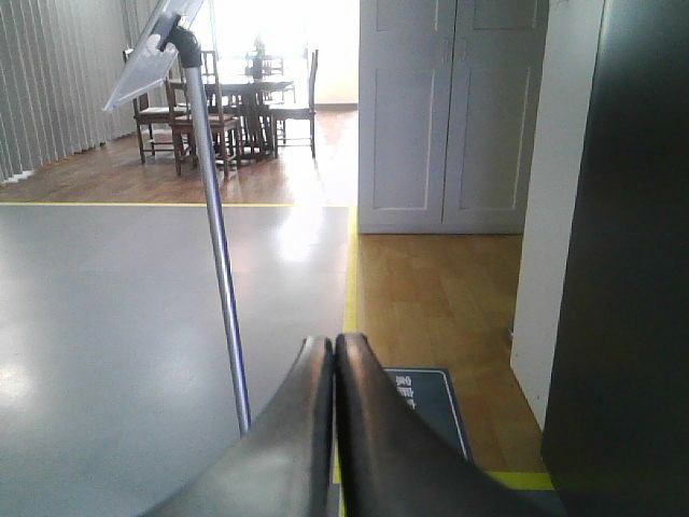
Ranking the spot at pixel (64,296) and the spot at pixel (560,267) by depth, the farther comes out as the spot at pixel (64,296).
The direct distance between the spot at pixel (560,267) and the spot at pixel (349,299) works out to 3.3 ft.
Relative to the camera, the spot at pixel (349,299) sits at a depth of 7.2 ft.
The z-distance from the camera to the spot at pixel (587,364) is 3.6 ft.
Between the spot at pixel (656,67) and the spot at pixel (201,327), the one lying at greater depth is the spot at pixel (201,327).
The estimated depth of the spot at pixel (516,474) from the camera is 4.3 ft.
The estimated distance from the spot at pixel (587,364) to the spot at pixel (656,67) is 1.9 ft.
